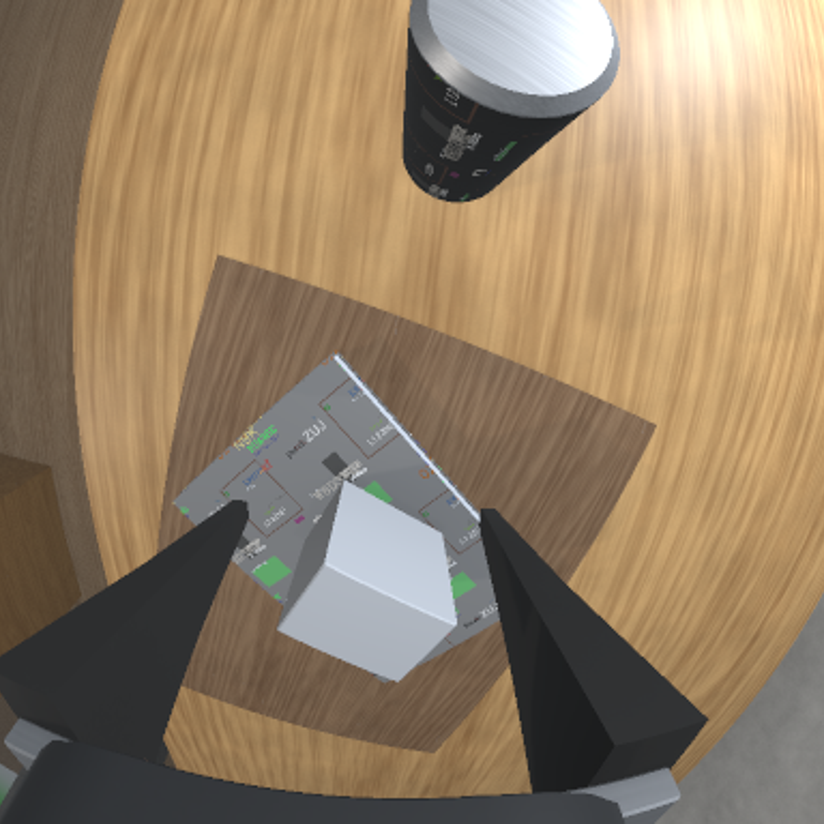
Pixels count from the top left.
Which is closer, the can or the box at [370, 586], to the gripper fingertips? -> the box
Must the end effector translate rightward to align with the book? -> no
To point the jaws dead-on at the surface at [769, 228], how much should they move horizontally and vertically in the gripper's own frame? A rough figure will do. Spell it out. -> right: twenty-five centimetres; up: twelve centimetres
